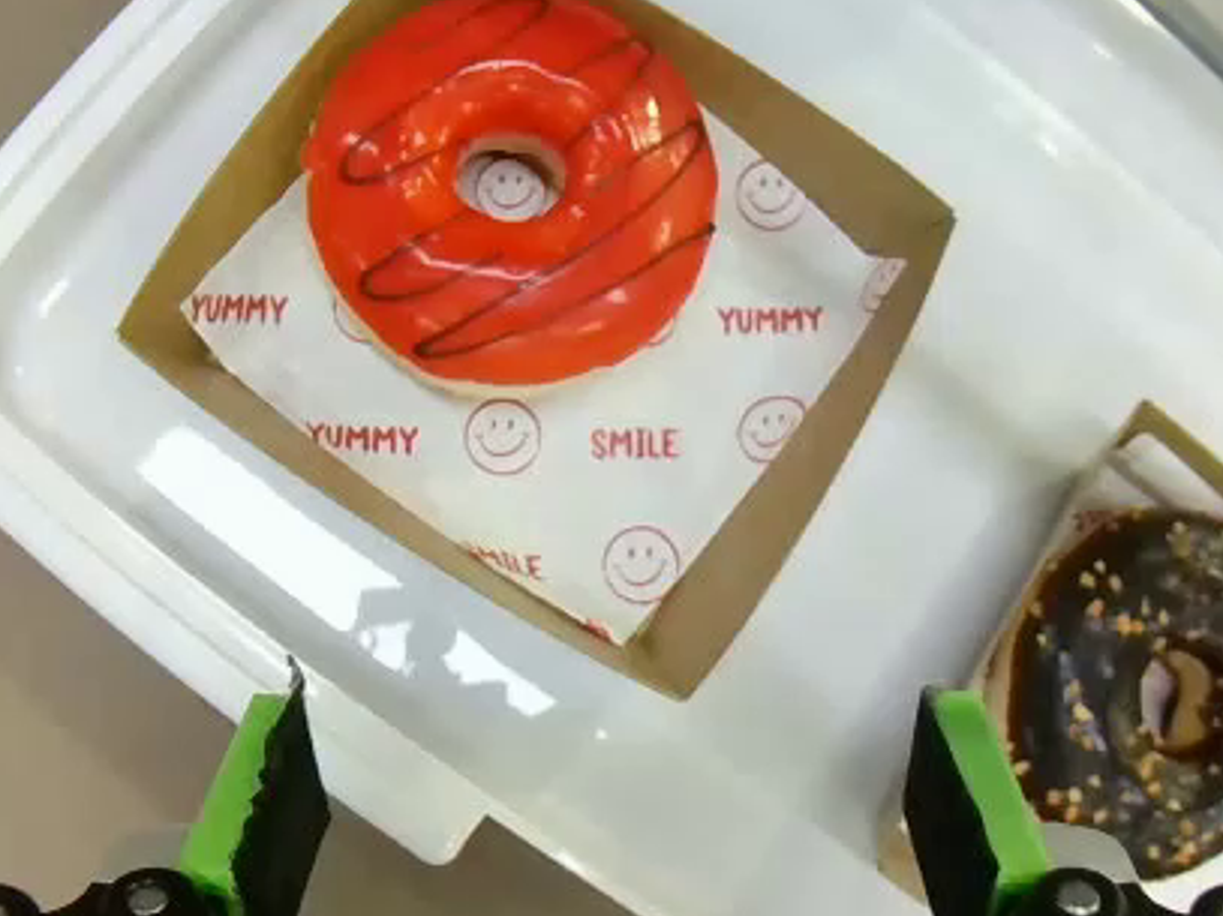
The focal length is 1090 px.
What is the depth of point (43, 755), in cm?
22.9
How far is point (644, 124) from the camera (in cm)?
22.9
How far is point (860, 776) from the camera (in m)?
0.24
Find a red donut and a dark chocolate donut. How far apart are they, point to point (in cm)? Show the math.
Red donut: pixel (524, 73), depth: about 22.5 cm
Dark chocolate donut: pixel (1161, 662), depth: about 23.6 cm
Difference across the image: about 20.3 cm
Depth difference = 23.6 - 22.5 = 1.1 cm
Straight-line distance = sqrt(difference across the image^2 + depth difference^2) = sqrt(20.3^2 + 1.1^2) = 20.3 cm
